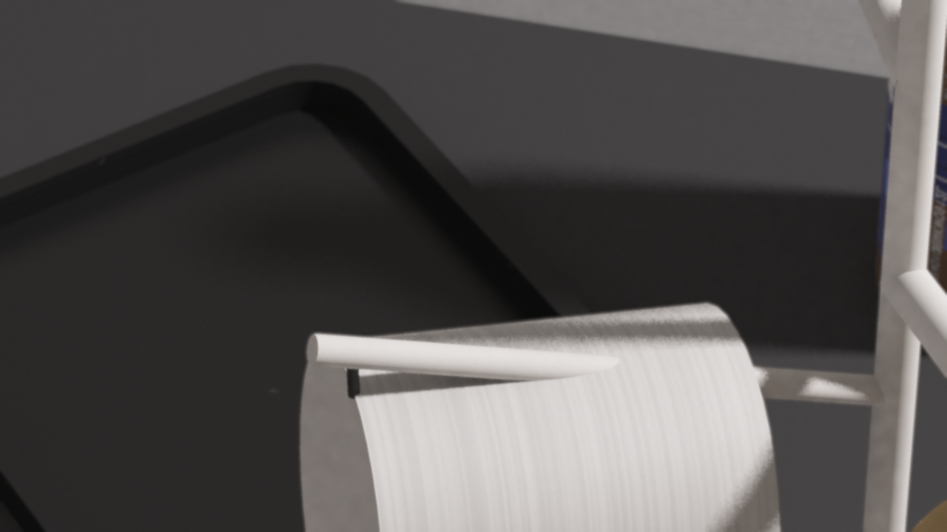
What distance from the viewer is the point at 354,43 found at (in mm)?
1308

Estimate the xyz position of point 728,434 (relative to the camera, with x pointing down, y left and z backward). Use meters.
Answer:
(0.034, -0.052, -0.853)

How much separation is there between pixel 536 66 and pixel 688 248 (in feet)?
0.312

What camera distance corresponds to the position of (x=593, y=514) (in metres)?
0.844

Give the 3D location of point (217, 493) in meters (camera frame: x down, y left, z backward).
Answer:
(0.063, 0.072, -1.162)

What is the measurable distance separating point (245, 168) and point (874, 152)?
0.626ft

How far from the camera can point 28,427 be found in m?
1.182

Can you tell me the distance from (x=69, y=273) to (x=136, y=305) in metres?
0.025

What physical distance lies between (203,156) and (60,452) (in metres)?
0.130

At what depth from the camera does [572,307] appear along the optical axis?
3.927 feet

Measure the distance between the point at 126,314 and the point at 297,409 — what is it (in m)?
0.065

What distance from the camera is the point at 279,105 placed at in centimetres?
127.6

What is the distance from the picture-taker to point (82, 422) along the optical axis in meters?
1.183

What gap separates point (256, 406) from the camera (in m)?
1.186

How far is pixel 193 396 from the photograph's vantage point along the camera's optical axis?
3.903 ft

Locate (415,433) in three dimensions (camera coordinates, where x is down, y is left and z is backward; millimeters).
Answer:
(34, 12, -840)

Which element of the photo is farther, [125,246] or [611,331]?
[125,246]

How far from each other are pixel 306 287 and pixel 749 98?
0.160m

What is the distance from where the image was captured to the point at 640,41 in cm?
130.6

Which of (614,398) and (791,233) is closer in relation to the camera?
(614,398)
